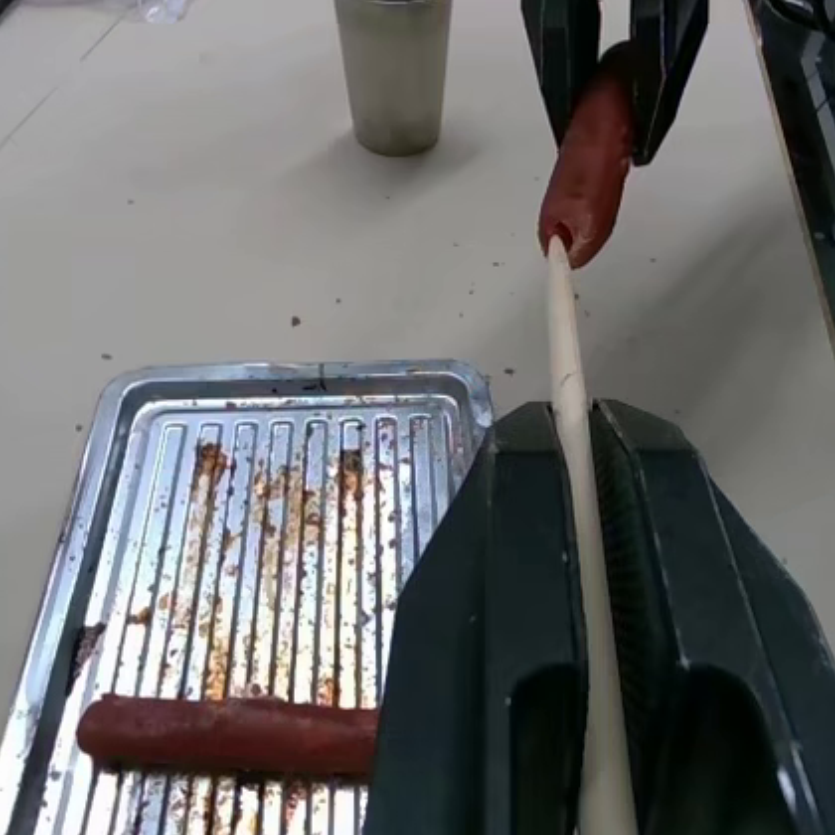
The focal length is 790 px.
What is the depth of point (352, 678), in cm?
23.1
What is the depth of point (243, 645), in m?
0.23
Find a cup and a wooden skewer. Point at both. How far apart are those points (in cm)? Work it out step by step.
Cup: pixel (392, 46), depth ≈ 37.5 cm
Wooden skewer: pixel (567, 354), depth ≈ 10.9 cm
Offset across the image ≈ 16.9 cm
Depth offset = 37.5 - 10.9 = 26.6 cm
Straight-line distance = sqrt(offset across the image^2 + depth offset^2) = sqrt(16.9^2 + 26.6^2) = 31.5 cm
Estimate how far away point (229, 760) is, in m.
0.20
